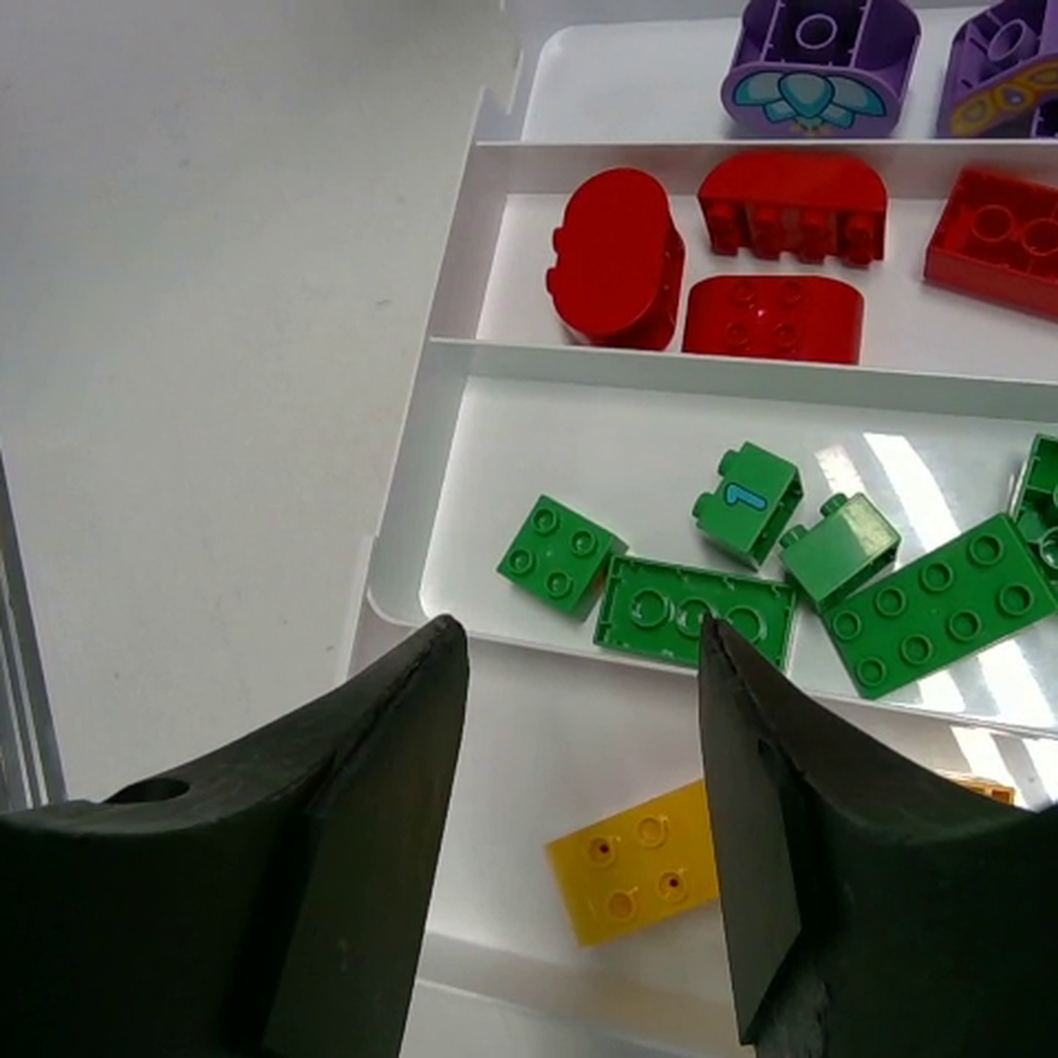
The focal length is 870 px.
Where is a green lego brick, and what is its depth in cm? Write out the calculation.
Position in the image: (977, 589)
Opposite edges: (845, 660), (1034, 560)
Apparent size = √((1034 - 845)² + (660 - 560)²) = 214 px
True size ≈ 6.3 cm
Depth = focal length × true size / apparent size = 870 × 6.3 / 214 = 25.6 cm
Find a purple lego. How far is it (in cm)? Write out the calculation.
Position in the image: (821, 67)
Opposite edges: (732, 69), (911, 69)
Apparent size = 911 - 732 = 179 px
True size ≈ 6.1 cm
Depth = focal length × true size / apparent size = 870 × 6.1 / 179 = 29.6 cm
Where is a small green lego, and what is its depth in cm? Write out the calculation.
Position in the image: (752, 508)
Opposite edges: (721, 547), (775, 456)
Apparent size = √((775 - 721)² + (547 - 456)²) = 106 px
True size ≈ 3.3 cm
Depth = focal length × true size / apparent size = 870 × 3.3 / 106 = 27.1 cm
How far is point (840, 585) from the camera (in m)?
0.255
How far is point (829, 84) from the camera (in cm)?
28.8
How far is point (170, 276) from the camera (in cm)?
39.9
